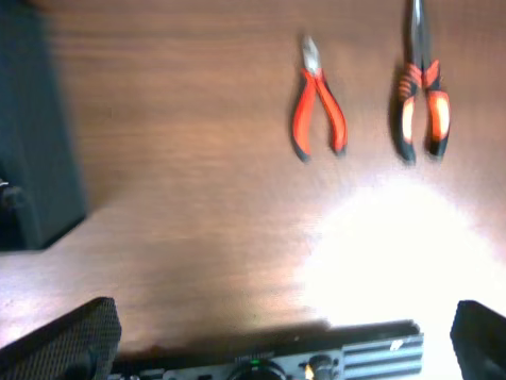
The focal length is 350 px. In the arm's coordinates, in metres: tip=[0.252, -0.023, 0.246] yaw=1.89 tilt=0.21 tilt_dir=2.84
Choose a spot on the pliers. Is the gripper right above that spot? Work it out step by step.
Pliers: at (313, 85)
Going straight down, the gripper lands at: (255, 159)
Error right in the picture ≈ 0.055 m
Error up in the picture ≈ 0.070 m
Picture right, in the arm's axes = (cos(yaw), sin(yaw)) = (cos(1.89), sin(1.89)) = (-0.314, 0.949)
Picture up, in the arm's axes = (-sin(yaw), cos(yaw)) = (-0.949, -0.314)
Move = error right × picture right + error up × picture up = 0.055 × (-0.314, 0.949) + 0.070 × (-0.949, -0.314) = (-0.084, 0.030) m
Target = tip + move = (0.252, -0.023) + (-0.084, 0.030) = (0.168, 0.007) m
Distance to move = √((-0.084)² + 0.030²) = 0.089 m
Lined up (within 0.02 m)? 0.089 ≥ 0.02, so no
